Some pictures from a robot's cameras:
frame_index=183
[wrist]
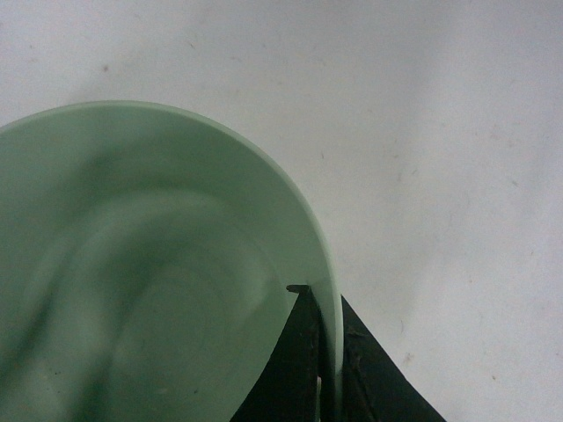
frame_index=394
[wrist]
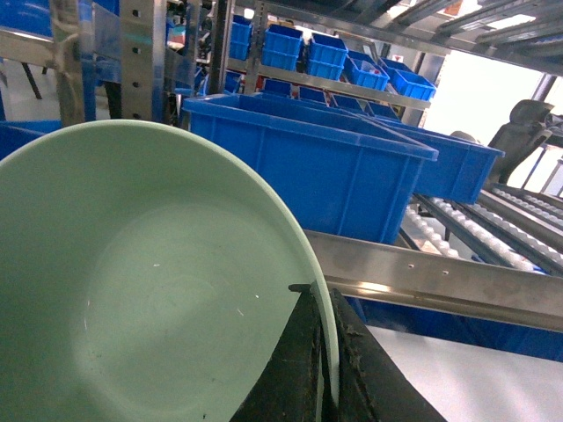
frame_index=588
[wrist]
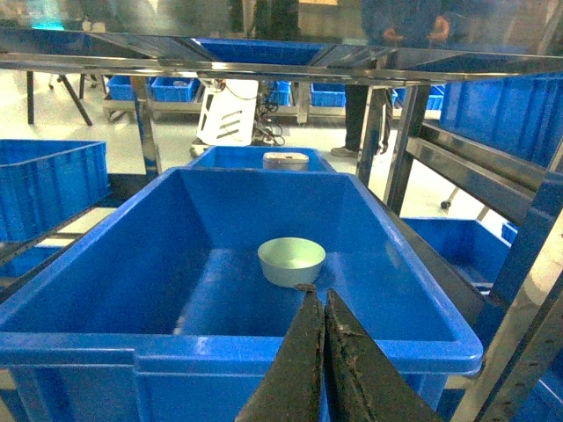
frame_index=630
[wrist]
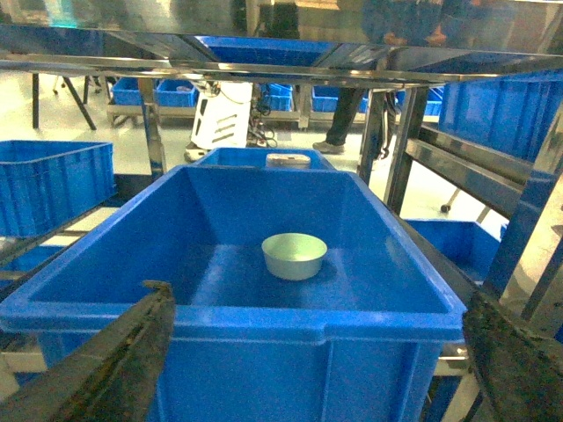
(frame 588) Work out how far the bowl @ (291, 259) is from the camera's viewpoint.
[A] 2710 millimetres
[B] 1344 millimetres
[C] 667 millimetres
C
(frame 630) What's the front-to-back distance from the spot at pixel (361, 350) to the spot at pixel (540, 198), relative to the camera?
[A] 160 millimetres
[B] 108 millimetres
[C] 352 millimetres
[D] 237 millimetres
B
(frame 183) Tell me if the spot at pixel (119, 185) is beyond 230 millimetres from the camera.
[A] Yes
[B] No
B
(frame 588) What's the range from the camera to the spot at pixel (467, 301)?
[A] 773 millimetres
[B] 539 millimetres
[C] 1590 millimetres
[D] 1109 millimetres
B
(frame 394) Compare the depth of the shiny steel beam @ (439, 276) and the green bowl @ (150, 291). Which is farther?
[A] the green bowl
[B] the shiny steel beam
B
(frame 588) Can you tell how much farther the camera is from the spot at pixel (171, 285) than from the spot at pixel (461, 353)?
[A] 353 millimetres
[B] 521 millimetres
A
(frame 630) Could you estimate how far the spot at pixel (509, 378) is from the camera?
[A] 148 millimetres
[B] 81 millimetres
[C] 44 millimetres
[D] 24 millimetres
B
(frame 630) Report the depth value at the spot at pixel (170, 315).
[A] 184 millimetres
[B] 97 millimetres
B
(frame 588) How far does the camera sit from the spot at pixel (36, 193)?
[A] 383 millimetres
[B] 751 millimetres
B
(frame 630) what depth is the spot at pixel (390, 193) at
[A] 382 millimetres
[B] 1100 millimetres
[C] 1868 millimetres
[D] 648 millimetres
B
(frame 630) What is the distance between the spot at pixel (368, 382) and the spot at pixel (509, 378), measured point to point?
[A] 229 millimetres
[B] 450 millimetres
A
